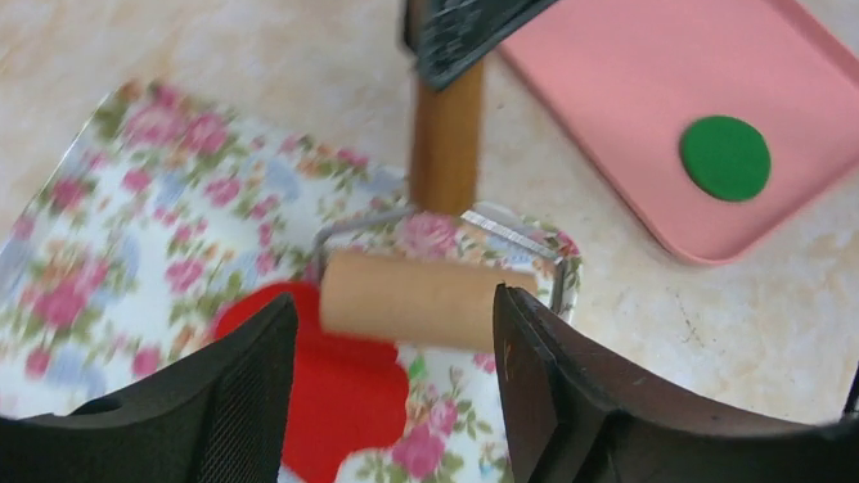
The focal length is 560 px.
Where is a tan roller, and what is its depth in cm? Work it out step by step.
Pixel: (395, 299)
Opposite edges: (421, 345), (432, 262)
Size in the image = sqrt((432 - 421)**2 + (345 - 262)**2) = 84 px
True size ~ 3.8 cm
Distance from the camera = focal length * true size / size in the image = 560 * 3.8 / 84 = 25.3 cm
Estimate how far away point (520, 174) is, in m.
0.35
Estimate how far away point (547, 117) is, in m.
0.37
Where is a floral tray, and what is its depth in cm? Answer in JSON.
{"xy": [190, 197], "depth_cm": 32.1}
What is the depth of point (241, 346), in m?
0.10
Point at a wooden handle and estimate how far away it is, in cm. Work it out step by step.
Pixel: (444, 162)
Opposite edges: (440, 213), (450, 83)
Size in the image = sqrt((450 - 440)**2 + (213 - 83)**2) = 130 px
True size ~ 4.9 cm
Distance from the camera = focal length * true size / size in the image = 560 * 4.9 / 130 = 21.1 cm
